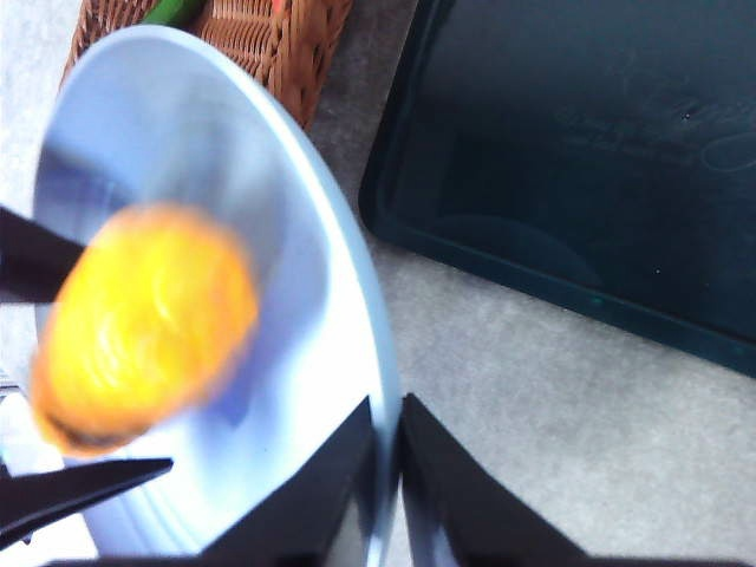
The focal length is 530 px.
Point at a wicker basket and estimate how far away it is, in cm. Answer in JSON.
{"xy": [273, 34], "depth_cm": 24.1}
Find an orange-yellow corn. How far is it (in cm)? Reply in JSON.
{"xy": [149, 319], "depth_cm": 14.6}
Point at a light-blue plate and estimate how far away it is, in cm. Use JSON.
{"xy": [236, 154], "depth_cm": 15.2}
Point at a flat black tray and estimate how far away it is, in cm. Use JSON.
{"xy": [592, 154], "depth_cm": 21.4}
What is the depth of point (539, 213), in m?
0.224
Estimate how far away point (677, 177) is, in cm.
19.6
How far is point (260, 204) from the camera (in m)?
0.153
